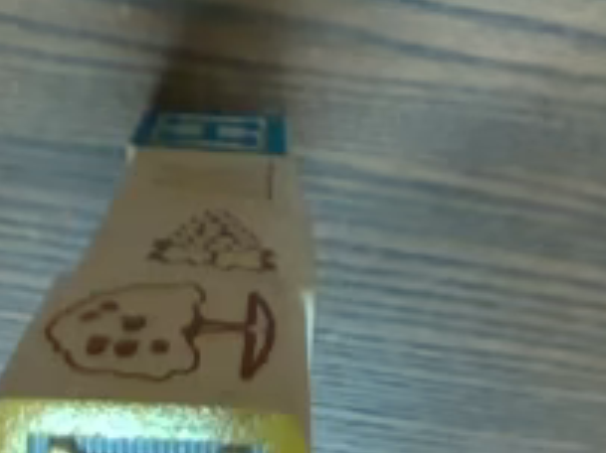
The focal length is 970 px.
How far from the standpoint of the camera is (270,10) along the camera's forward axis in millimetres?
199

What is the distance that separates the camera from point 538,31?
20.2cm

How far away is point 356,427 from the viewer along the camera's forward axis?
23.3 centimetres

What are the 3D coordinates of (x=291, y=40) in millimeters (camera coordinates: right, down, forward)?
(-3, -39, 201)

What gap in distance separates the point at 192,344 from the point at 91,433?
17 millimetres

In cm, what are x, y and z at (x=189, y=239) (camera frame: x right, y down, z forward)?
(-1.7, 0.2, 14.7)

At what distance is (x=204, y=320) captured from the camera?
0.13 m

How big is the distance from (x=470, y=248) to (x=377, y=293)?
0.075 feet

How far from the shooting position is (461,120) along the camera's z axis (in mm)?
208

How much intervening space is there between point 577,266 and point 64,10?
125 mm

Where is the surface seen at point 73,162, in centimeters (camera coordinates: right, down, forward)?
(-5.0, -1.4, 21.0)

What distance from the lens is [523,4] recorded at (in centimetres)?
20.0

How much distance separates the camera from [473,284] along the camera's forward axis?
22.1 centimetres

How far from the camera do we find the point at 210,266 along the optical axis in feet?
0.46

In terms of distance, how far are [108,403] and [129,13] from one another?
0.11 metres

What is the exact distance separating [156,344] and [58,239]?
10.2 cm

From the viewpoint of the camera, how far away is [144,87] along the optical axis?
0.670 feet

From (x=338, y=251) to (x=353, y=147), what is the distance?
0.079ft
